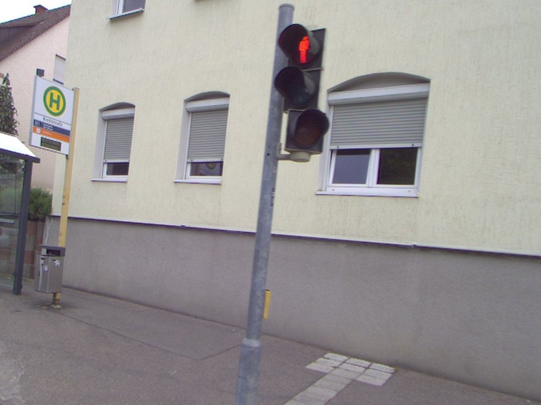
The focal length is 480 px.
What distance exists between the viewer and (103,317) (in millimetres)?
6761

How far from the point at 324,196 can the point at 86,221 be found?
492cm

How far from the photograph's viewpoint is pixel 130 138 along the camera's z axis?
9.10 metres

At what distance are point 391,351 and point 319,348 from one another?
952mm

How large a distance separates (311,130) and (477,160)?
11.4 feet

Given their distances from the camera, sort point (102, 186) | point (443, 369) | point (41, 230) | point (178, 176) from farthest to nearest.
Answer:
point (41, 230) → point (102, 186) → point (178, 176) → point (443, 369)

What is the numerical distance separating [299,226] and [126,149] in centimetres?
404

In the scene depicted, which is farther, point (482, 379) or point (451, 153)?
point (451, 153)

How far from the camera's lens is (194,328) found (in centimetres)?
697

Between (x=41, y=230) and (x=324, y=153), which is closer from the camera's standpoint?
(x=324, y=153)

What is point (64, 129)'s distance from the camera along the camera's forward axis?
7.21m

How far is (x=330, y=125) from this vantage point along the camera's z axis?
129 inches

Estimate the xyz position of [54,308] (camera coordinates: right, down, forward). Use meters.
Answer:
(-3.31, 1.56, 6.85)

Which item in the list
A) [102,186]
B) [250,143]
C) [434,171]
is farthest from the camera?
[102,186]

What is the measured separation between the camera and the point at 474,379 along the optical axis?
5.80 meters

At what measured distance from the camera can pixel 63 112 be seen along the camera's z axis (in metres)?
7.22

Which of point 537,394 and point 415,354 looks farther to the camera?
point 415,354

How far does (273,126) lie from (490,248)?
3674 millimetres

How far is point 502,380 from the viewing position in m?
5.68

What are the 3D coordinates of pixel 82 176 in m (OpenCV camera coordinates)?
(-3.82, -0.53, 9.35)

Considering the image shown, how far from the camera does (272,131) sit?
11.3ft

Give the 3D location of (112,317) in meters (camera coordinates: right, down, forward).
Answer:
(-2.39, 1.67, 6.88)

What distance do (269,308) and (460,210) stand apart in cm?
358
